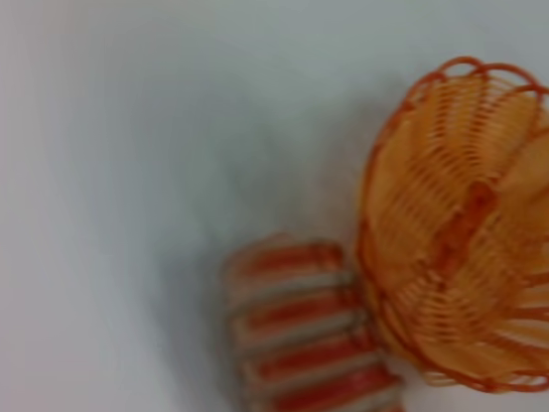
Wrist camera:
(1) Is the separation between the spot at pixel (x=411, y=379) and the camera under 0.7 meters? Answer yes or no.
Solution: yes
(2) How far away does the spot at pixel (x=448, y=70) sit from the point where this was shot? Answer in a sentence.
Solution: The depth is 0.395 meters.
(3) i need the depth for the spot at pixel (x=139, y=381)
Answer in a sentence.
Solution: It's 0.239 meters away.
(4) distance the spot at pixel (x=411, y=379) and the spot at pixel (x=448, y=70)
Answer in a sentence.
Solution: The distance is about 0.204 meters.
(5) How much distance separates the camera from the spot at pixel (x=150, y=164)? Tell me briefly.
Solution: 0.278 meters, roughly.
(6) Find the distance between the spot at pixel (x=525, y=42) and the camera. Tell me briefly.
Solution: About 0.446 meters from the camera.
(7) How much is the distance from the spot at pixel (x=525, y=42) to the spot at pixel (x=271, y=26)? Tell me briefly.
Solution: ~0.212 meters
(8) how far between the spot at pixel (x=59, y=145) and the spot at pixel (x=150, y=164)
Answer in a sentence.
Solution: It's about 0.040 meters.
